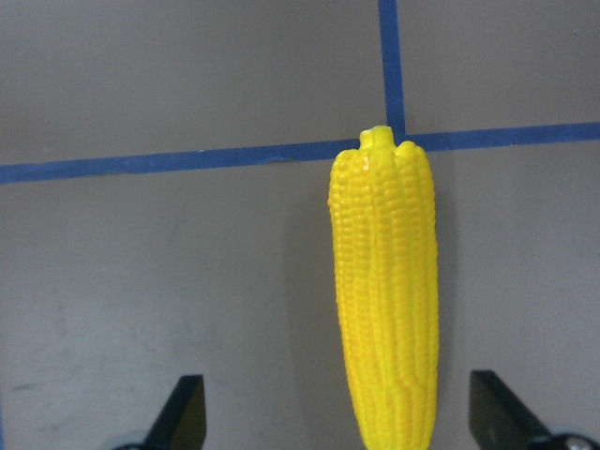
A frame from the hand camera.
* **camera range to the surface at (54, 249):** 24 cm.
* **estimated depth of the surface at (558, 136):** 24 cm.
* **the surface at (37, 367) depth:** 24 cm.
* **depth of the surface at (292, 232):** 24 cm.
